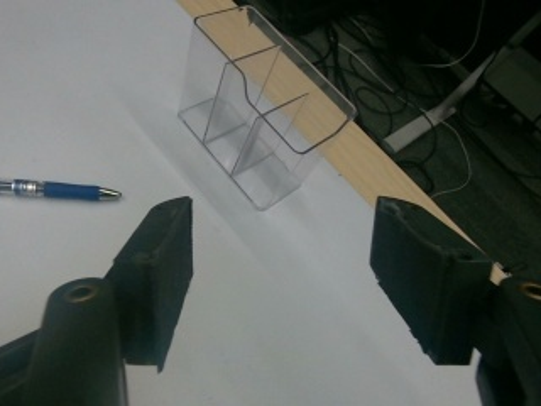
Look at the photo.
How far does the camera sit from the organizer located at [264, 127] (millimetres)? The depth is 261 millimeters.
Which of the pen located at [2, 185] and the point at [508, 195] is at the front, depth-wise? The pen located at [2, 185] sits closer.
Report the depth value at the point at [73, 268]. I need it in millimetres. Somewhere near 246 millimeters.
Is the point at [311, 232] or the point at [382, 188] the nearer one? The point at [311, 232] is closer.
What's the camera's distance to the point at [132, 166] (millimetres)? Approximately 300 millimeters.
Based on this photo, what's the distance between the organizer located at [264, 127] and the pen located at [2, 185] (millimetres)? Just about 190 millimeters.
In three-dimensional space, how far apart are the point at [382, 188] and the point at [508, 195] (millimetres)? About 1387 millimeters, straight-line.
